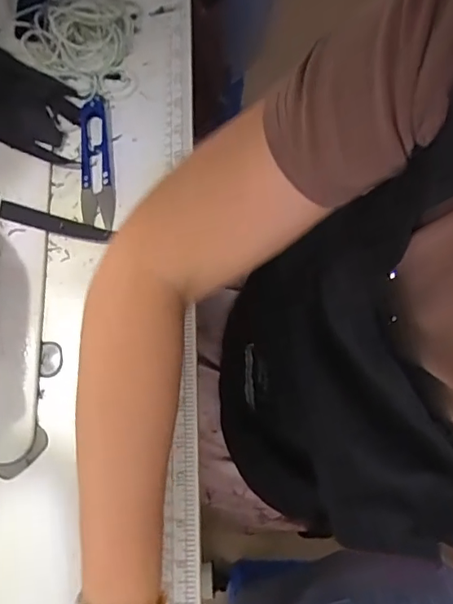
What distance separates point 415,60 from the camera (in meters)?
0.218

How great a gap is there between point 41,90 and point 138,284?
244 mm

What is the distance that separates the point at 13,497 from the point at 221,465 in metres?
0.241

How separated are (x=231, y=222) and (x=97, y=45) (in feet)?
0.900

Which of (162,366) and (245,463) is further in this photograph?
(245,463)

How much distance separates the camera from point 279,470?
1.676ft

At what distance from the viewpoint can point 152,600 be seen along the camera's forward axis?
0.928 ft

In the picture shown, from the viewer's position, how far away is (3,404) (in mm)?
350

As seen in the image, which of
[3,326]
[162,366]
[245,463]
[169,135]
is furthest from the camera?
[245,463]

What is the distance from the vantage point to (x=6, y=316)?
370 mm

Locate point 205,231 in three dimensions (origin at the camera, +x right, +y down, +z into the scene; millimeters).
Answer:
(-12, -38, 284)

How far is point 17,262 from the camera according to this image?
391 mm

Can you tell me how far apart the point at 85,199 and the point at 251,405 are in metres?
0.255

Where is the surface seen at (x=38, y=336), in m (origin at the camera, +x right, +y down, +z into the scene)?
(-0.141, 0.026, 0.373)

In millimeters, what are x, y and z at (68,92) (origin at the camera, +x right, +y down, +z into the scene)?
(-138, -179, 448)

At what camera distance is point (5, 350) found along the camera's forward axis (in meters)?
0.361

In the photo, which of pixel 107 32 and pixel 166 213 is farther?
pixel 107 32

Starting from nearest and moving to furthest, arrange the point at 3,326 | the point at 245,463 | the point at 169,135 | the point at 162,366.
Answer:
the point at 162,366 → the point at 3,326 → the point at 169,135 → the point at 245,463

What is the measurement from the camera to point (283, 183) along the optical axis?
273 millimetres

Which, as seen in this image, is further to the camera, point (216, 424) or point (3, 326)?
point (216, 424)

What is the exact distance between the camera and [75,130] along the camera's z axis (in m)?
0.432

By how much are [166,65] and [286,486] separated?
41.0 centimetres

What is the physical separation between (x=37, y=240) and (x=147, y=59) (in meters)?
0.188
